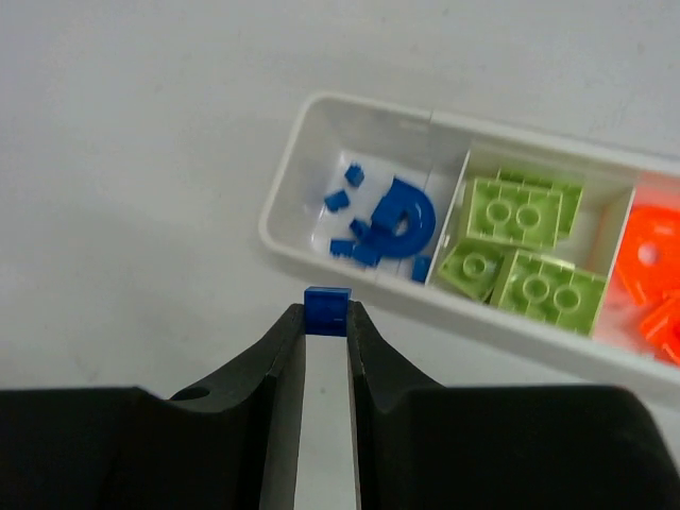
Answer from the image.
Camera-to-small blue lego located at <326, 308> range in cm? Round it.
The small blue lego located at <326, 308> lies at roughly 15 cm from the camera.
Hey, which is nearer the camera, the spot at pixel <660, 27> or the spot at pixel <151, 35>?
Comparing how far the spot at pixel <660, 27> and the spot at pixel <151, 35> are from the camera, the nearer is the spot at pixel <660, 27>.
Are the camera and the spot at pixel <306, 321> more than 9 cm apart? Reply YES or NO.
YES
